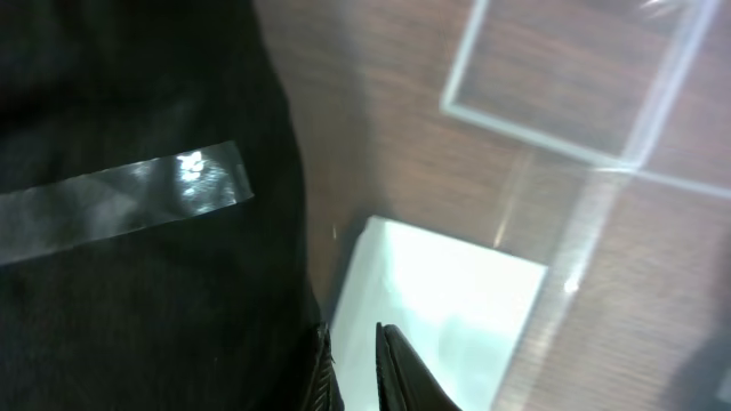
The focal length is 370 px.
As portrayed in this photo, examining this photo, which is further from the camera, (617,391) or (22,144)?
(617,391)

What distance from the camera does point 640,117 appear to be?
127mm

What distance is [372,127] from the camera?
0.420 ft

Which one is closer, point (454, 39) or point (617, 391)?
point (454, 39)

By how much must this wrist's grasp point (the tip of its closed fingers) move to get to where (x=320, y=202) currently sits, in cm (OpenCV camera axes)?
(-1.5, -3.5, 3.7)

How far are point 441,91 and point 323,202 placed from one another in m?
0.06

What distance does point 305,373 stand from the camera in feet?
0.21

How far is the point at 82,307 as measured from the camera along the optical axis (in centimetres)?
13.2

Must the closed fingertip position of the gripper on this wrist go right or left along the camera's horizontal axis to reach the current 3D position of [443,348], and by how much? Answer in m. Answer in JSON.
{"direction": "right", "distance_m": 0.031}

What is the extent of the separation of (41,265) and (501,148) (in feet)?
0.54

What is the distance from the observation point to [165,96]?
4.93 inches

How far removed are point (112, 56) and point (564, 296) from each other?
18.1cm

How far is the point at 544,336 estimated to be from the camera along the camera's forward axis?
0.14 metres

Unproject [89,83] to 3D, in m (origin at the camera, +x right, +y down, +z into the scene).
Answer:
(-0.092, -0.041, 0.124)

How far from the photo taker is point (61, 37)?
0.395 ft

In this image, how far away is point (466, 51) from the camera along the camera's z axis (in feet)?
0.41

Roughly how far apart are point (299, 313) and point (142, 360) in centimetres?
6.2

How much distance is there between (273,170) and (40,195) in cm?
7.8

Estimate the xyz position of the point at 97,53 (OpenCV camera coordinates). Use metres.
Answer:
(-0.088, -0.051, 0.123)

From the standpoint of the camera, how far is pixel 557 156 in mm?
130

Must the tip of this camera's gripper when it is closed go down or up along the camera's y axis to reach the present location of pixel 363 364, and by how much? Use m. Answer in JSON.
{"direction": "down", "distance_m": 0.026}

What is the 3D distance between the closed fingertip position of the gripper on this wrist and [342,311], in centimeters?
4.3

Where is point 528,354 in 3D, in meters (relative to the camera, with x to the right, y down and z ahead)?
(0.064, 0.057, 0.141)

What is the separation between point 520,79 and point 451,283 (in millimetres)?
75
